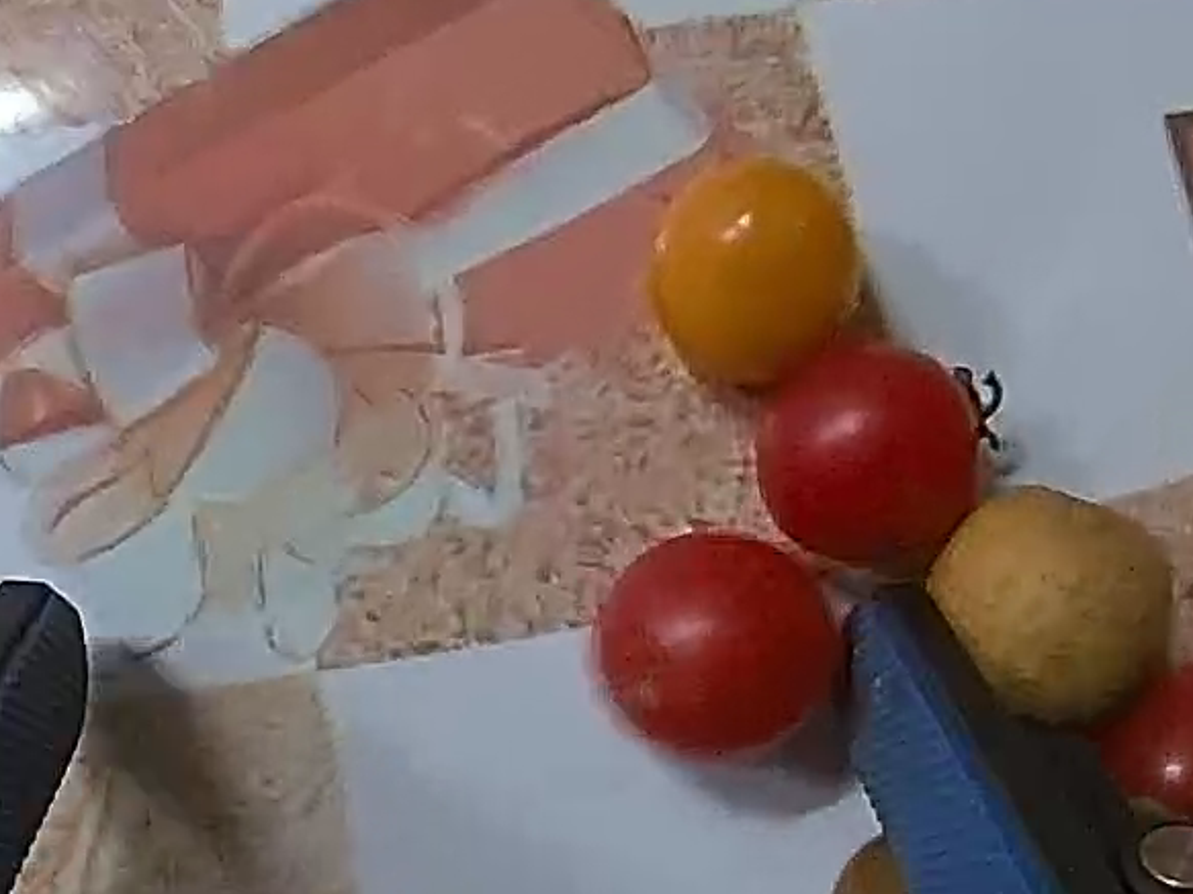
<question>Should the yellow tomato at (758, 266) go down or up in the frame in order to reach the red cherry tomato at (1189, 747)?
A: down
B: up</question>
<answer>A</answer>
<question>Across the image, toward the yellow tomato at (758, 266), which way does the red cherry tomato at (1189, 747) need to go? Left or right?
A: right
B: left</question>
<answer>B</answer>
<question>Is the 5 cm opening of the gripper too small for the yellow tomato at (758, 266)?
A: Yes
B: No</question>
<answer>B</answer>
